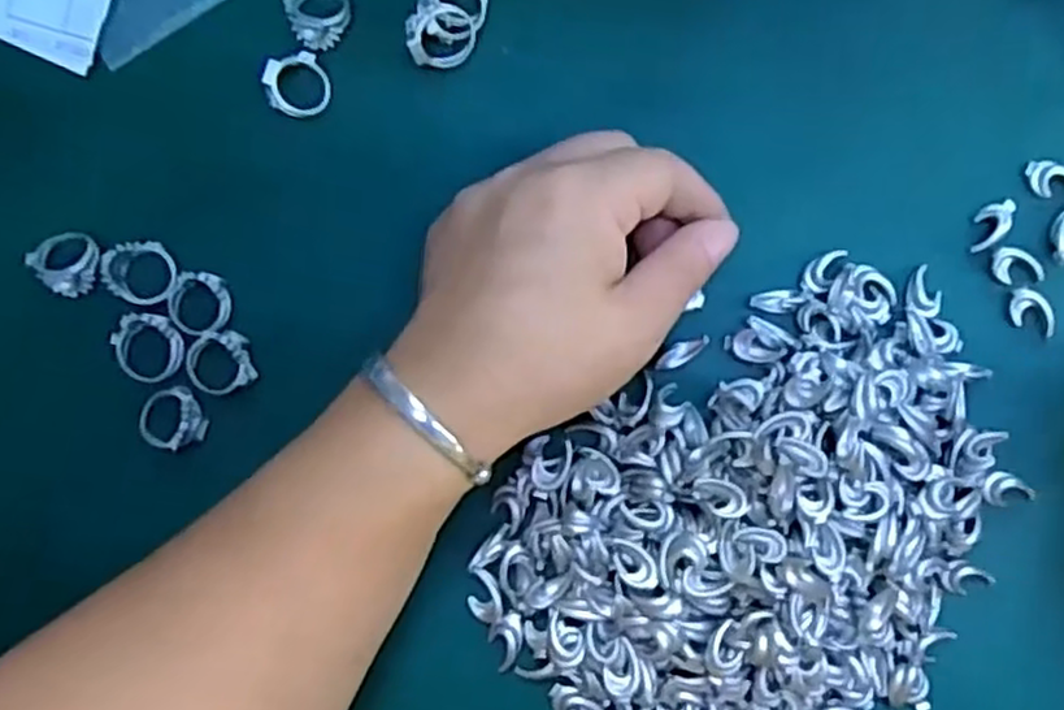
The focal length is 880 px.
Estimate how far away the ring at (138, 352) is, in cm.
30.7
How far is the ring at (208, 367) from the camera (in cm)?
30.7
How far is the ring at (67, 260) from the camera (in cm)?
30.8
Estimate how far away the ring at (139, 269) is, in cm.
31.1
